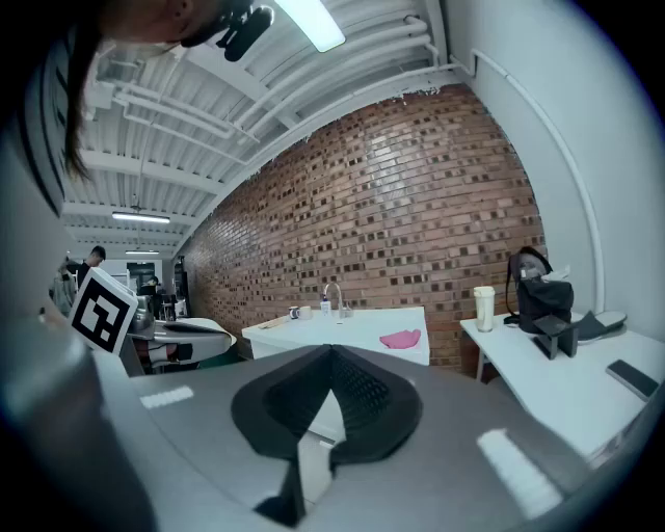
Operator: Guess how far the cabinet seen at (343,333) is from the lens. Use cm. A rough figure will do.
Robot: About 77 centimetres.
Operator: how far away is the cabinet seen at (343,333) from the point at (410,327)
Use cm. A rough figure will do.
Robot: About 34 centimetres.
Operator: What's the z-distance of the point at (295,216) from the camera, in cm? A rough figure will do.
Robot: About 131 centimetres.
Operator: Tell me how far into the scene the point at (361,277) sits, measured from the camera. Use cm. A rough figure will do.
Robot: About 104 centimetres.
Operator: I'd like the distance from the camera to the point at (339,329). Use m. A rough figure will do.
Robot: About 0.82 metres.
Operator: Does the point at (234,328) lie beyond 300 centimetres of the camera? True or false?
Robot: False.
